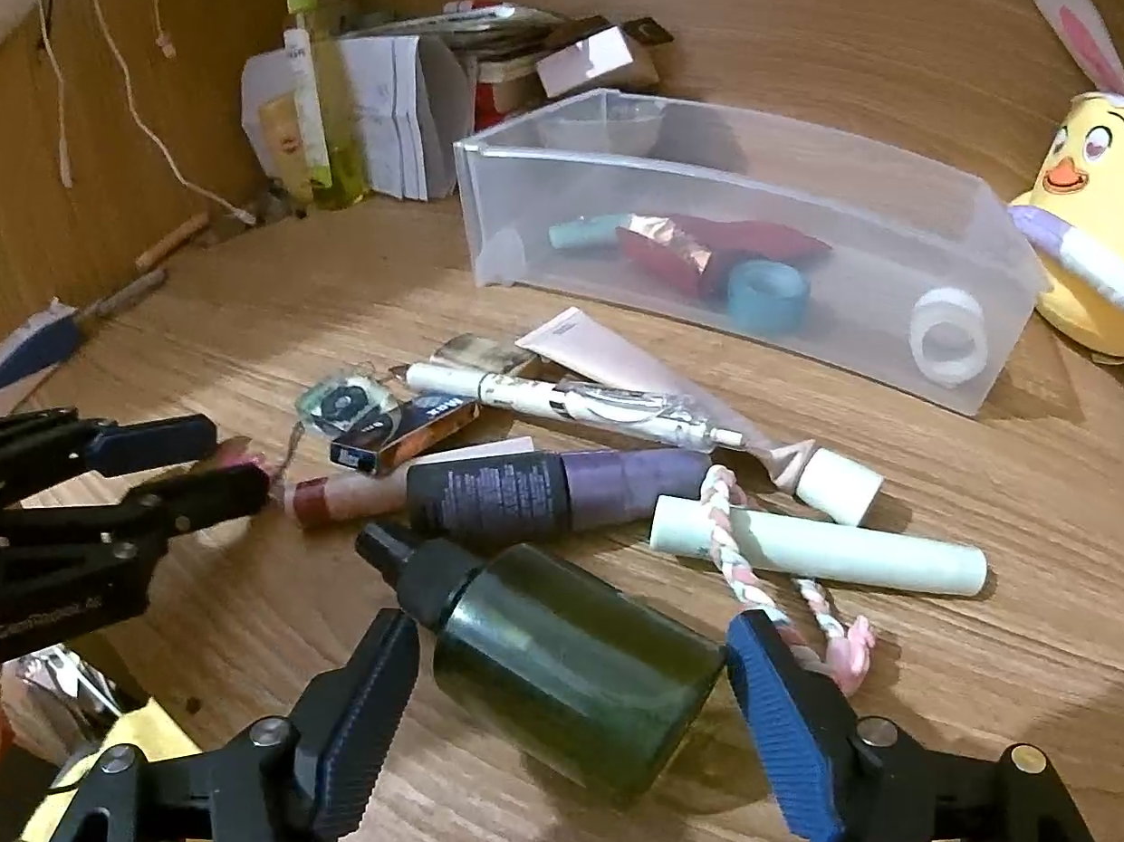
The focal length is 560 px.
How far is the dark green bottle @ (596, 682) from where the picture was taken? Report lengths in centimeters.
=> about 9.6 cm
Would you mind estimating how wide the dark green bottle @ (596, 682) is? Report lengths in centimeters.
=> about 3.7 cm
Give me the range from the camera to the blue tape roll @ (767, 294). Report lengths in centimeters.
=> about 21.3 cm
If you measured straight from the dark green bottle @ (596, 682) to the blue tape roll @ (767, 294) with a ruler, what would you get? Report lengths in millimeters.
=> about 180 mm
